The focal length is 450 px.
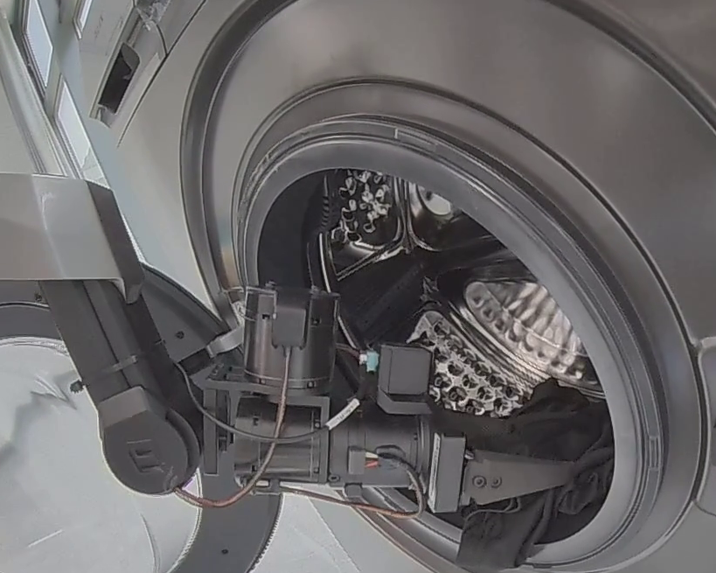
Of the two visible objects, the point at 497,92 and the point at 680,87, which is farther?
the point at 497,92

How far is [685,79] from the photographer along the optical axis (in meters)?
0.101

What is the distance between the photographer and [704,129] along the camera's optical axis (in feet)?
0.338

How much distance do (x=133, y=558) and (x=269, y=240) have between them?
36.9cm

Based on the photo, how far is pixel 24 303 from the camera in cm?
35.7

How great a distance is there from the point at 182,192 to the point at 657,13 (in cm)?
35.0

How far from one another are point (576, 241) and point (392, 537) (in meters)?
0.383

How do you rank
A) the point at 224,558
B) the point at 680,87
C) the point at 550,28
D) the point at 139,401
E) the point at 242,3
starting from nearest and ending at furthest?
the point at 680,87 → the point at 550,28 → the point at 242,3 → the point at 139,401 → the point at 224,558

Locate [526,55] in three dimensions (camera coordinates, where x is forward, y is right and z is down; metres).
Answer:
(0.135, 0.051, -0.076)

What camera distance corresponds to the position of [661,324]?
142mm

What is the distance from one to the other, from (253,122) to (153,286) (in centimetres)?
19.3

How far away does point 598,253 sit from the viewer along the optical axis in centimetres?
15.1

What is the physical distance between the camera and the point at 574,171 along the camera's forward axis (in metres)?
0.145

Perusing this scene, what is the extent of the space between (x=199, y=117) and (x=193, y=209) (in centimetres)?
9.4

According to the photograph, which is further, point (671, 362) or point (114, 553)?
point (114, 553)

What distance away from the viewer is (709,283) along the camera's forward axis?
121 mm

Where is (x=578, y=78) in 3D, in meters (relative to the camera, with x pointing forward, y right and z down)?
(0.126, 0.065, -0.067)

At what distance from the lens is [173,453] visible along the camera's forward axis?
9.80 inches

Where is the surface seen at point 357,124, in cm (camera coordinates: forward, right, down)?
(20.6, -0.2, -7.4)

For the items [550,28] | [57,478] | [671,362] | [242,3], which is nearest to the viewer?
[550,28]

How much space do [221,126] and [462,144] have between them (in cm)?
17.9

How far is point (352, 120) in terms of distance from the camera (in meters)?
0.207

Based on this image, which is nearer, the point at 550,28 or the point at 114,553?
the point at 550,28
